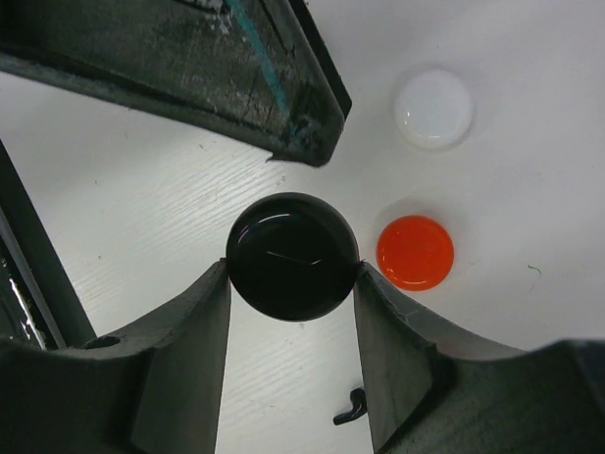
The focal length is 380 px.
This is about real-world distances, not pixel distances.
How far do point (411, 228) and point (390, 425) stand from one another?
6.55 inches

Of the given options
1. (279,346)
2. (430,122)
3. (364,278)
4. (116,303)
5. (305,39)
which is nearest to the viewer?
(305,39)

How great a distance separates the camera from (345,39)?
0.870 feet

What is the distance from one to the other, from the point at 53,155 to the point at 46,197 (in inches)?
1.35

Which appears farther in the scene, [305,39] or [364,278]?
[364,278]

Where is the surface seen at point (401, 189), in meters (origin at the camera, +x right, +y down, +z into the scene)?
(0.067, -0.025, 0.260)

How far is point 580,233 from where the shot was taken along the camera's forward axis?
0.798 feet

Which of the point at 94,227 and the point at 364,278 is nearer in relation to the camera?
the point at 364,278

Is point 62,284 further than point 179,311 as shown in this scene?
Yes

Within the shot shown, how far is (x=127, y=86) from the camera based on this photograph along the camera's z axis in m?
0.078

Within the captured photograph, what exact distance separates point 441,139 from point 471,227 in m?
0.062

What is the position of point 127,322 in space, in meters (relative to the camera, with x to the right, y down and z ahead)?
(-0.135, 0.073, 0.293)

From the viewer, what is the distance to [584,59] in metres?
0.242

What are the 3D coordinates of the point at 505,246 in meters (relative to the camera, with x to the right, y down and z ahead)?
(0.133, 0.013, 0.251)

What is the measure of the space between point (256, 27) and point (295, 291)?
3.44 inches

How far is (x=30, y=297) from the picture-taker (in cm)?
30.8

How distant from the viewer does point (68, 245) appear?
0.301 meters

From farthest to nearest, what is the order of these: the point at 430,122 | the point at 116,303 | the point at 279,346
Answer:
the point at 116,303 > the point at 279,346 > the point at 430,122

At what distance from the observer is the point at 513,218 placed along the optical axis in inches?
9.83

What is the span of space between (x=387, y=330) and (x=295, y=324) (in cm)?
18.8

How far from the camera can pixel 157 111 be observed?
81 mm

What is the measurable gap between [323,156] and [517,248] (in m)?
0.216

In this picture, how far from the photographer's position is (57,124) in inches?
11.86
